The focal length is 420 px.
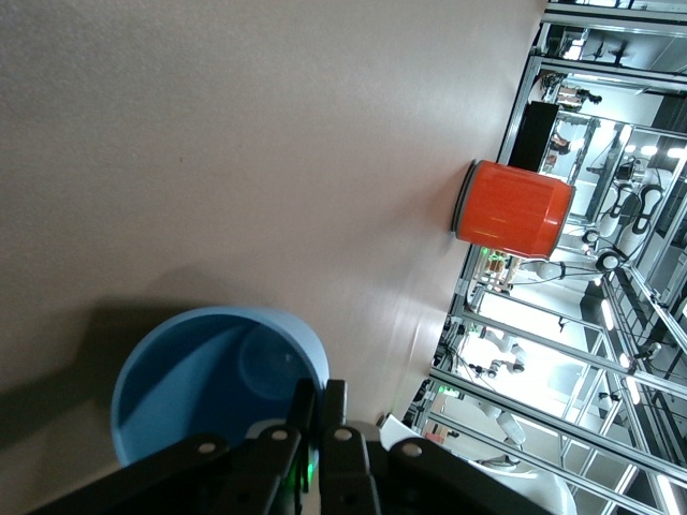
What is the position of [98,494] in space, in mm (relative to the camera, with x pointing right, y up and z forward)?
(-57, -53, 95)

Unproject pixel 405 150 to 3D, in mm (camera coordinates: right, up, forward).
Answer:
(61, 116, 434)

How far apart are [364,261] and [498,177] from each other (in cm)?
50.5

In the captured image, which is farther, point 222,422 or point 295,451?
point 222,422

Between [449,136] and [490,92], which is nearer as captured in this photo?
[449,136]

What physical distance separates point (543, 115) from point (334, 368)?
5.083 feet

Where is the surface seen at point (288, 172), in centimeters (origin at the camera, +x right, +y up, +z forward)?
(-3.4, 5.3, 24.3)

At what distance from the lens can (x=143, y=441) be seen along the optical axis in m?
0.162

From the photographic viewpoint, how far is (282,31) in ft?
0.655

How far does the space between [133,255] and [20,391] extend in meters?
0.057

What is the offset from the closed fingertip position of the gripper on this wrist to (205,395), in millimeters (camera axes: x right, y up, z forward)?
(-58, -3, 37)

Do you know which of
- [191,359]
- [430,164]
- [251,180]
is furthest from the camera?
[430,164]

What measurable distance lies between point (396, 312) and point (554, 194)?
390mm

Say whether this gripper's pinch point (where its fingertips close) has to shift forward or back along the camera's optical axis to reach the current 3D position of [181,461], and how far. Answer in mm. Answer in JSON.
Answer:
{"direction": "back", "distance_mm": 58}

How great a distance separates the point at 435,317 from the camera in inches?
43.26

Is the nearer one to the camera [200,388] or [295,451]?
[295,451]

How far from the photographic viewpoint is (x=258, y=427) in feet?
0.467

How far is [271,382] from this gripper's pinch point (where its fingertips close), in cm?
7.8

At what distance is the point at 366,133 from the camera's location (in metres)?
0.328

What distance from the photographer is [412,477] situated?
103mm

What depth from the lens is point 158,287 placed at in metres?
0.177

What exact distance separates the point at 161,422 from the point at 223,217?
0.095 m

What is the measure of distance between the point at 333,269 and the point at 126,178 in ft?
0.729

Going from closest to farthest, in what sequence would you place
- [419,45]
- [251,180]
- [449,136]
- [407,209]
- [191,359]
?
1. [191,359]
2. [251,180]
3. [419,45]
4. [407,209]
5. [449,136]

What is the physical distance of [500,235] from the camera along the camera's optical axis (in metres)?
0.818

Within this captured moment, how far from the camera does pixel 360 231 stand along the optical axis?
0.385m

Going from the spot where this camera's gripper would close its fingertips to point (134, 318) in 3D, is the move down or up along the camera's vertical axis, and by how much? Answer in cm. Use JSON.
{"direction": "up", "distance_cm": 3.9}
